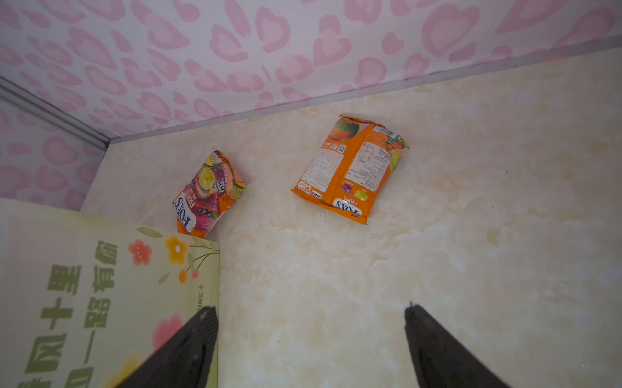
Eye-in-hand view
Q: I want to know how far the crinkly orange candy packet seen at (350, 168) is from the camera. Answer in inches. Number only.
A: 12.7
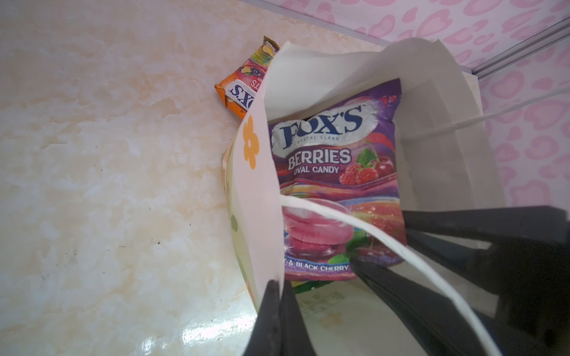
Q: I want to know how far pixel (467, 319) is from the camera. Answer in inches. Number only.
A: 2.9
